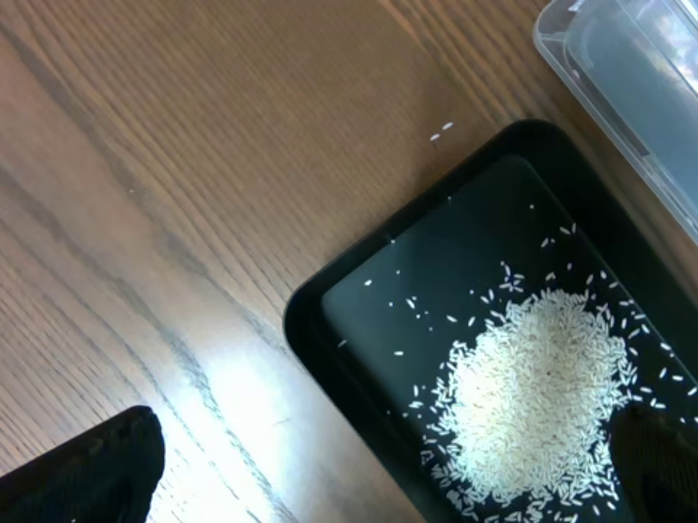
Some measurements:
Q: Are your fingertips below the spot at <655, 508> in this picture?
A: No.
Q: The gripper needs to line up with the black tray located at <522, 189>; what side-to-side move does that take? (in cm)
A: Right 8.6 cm.
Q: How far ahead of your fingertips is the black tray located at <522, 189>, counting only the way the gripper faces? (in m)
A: 0.210 m.
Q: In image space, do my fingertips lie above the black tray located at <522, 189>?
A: No.
